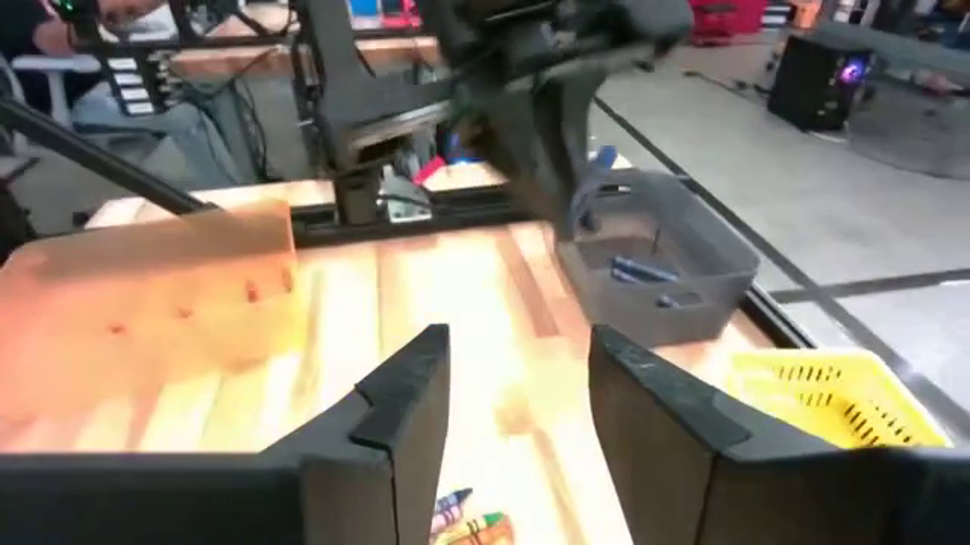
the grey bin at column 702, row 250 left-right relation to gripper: Right.
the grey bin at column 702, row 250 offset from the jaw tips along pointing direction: 377mm.
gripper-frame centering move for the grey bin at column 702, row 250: Right: 212mm and down: 101mm.
